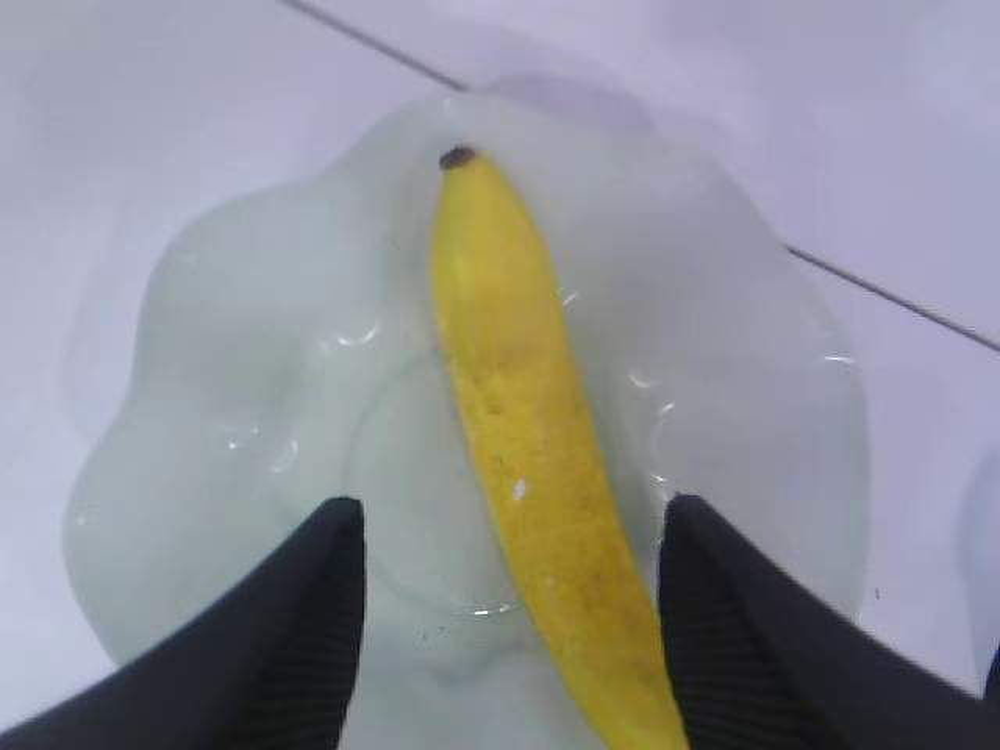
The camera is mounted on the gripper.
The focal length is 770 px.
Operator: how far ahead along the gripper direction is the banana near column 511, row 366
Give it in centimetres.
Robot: 9.7
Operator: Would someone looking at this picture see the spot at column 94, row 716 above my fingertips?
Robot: no
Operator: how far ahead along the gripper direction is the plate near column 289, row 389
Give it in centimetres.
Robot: 11.3
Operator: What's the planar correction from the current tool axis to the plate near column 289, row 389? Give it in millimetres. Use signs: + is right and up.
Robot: [-67, -23]
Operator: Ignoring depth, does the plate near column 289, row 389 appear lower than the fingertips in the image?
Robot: no
